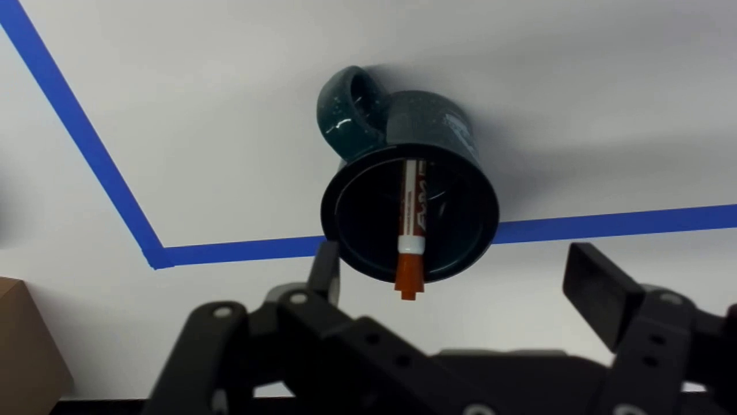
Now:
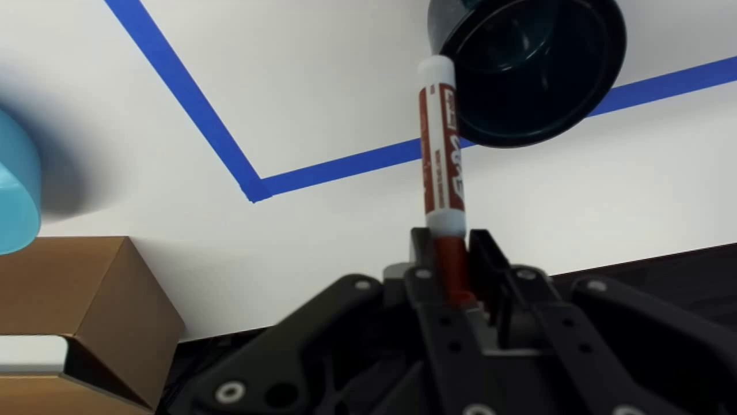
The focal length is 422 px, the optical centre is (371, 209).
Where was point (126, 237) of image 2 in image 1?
[21, 281]
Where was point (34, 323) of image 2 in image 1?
out of view
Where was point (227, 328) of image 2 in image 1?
[119, 393]
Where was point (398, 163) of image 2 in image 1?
[298, 256]
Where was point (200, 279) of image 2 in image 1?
[94, 336]
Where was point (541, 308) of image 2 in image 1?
on the gripper
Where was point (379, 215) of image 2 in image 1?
hidden
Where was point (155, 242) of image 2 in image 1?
[51, 292]
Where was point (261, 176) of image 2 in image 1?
[164, 245]
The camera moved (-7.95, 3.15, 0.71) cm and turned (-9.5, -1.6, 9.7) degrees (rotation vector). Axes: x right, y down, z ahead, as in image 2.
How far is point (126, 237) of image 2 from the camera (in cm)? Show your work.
Match in image 1: (21, 281)
Lens distortion: small
Corrected for the turn = (21, 281) rotated by (9.5, 1.6, -9.7) degrees = (59, 264)
Disparity in x = 59 - 126 = -67 px
Pixels from centre = 59 - 371 = -312 px
Depth = (focal length · move right - pixels from centre · move ahead) / disparity = (422 · (-7.95) - (-312) · 0.71) / (-67) = (-3354.9 - (-221.52)) / (-67) = -3133.38 / (-67) = 46.8 cm
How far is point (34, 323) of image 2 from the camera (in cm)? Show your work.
Match in image 1: out of view, so can't triangulate
Depth by eye ≈ 39.5 cm
